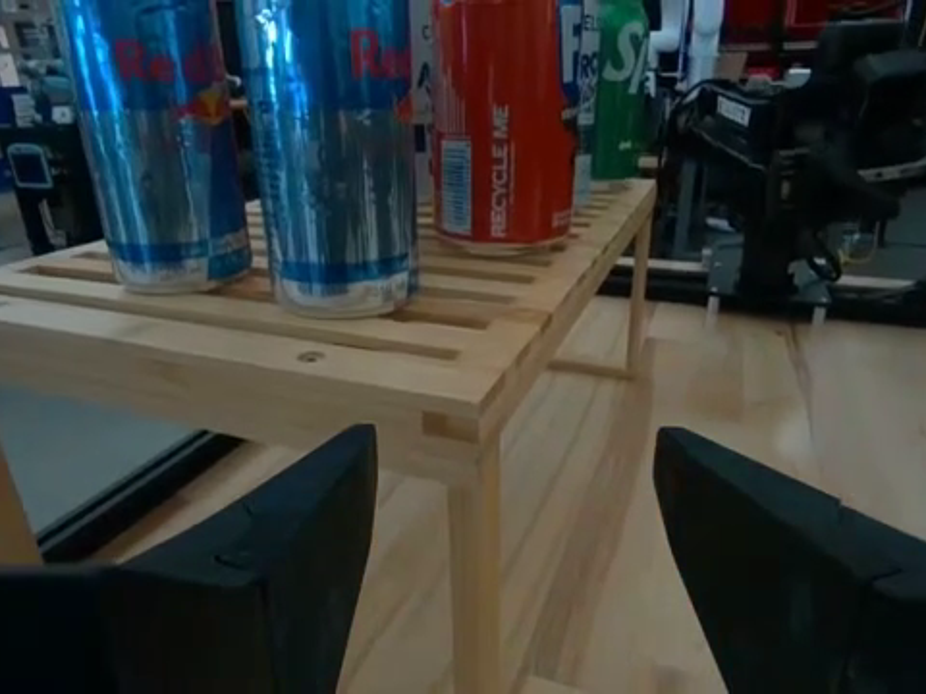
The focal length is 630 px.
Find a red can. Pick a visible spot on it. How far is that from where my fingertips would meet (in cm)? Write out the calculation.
Where the fingertips would meet: pixel (532, 462), depth: about 11.0 cm
Red can: pixel (506, 39), depth: about 23.9 cm
Ahead = object depth - fingertip depth = 23.9 - 11.0 = 12.9 cm
Right of the fingertips: about 0.2 cm
Down from the fingertips: about -14.0 cm
Total distance = sqrt(ahead^2 + right^2 + down^2) = sqrt(12.9^2 + 0.2^2 + (-14.0)^2) = 19.0 cm
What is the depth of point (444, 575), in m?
0.329
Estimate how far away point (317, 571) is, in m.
0.073
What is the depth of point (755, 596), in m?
0.078
